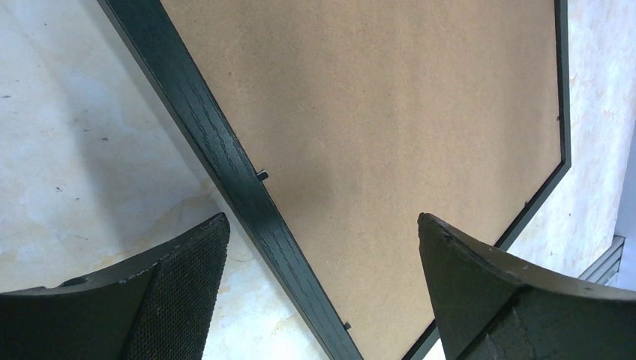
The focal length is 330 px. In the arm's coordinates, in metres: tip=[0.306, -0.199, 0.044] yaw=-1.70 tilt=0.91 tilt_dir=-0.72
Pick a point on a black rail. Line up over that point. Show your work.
Black rail: pixel (247, 195)
Going straight down, the gripper lands at: (293, 210)
Gap right in the image: about -0.027 m
Gap up in the image: about 0.012 m
Image right, in the arm's axes = (cos(yaw), sin(yaw)) = (cos(-1.70), sin(-1.70)) = (-0.129, -0.992)
Image up, in the arm's axes = (-sin(yaw), cos(yaw)) = (0.992, -0.129)
Move = gap right * image right + gap up * image up = -0.027 * (-0.129, -0.992) + 0.012 * (0.992, -0.129) = (0.015, 0.025) m
Goal = tip + move = (0.306, -0.199) + (0.015, 0.025) = (0.321, -0.174) m
Length of the move = sqrt(0.015^2 + 0.025^2) = 0.029 m
Lined up before moving (within 0.02 m)? 0.029 >= 0.02, so no
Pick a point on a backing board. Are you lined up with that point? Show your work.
Backing board: pixel (390, 112)
Going straight down, the gripper lands at: (293, 210)
Gap right in the image: about 0.068 m
Gap up in the image: about 0.052 m
Image right, in the arm's axes = (cos(yaw), sin(yaw)) = (cos(-1.70), sin(-1.70)) = (-0.129, -0.992)
Image up, in the arm's axes = (-sin(yaw), cos(yaw)) = (0.992, -0.129)
Move = gap right * image right + gap up * image up = 0.068 * (-0.129, -0.992) + 0.052 * (0.992, -0.129) = (0.043, -0.074) m
Goal = tip + move = (0.306, -0.199) + (0.043, -0.074) = (0.349, -0.273) m
Length of the move = sqrt(0.043^2 + (-0.074)^2) = 0.086 m
Lined up (within 0.02 m)? 0.086 >= 0.02, so no
